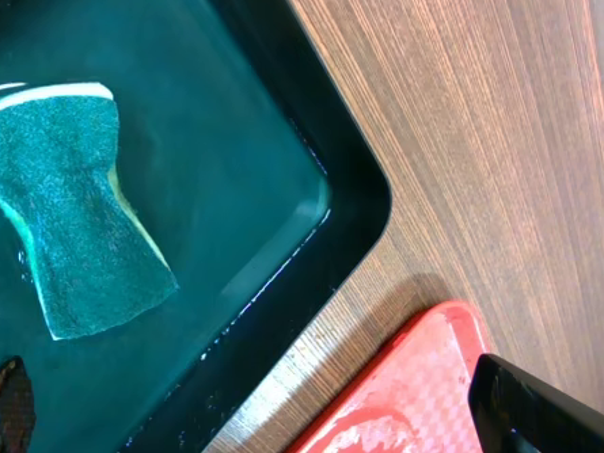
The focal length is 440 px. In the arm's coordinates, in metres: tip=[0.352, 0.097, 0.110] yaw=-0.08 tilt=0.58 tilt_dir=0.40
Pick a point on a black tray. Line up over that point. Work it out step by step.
Black tray: at (353, 181)
Going straight down, the gripper lands at: (133, 270)
Gap right in the image ~ 0.121 m
Gap up in the image ~ 0.029 m
Image right, in the arm's axes = (cos(yaw), sin(yaw)) = (cos(-0.08), sin(-0.08)) = (0.997, -0.080)
Image up, in the arm's axes = (-sin(yaw), cos(yaw)) = (0.080, 0.997)
Move = gap right * image right + gap up * image up = 0.121 * (0.997, -0.080) + 0.029 * (0.080, 0.997) = (0.123, 0.019) m
Goal = tip + move = (0.352, 0.097) + (0.123, 0.019) = (0.475, 0.116) m
Length of the move = sqrt(0.123**2 + 0.019**2) = 0.124 m
Lined up before moving (within 0.02 m)? 0.124 >= 0.02, so no
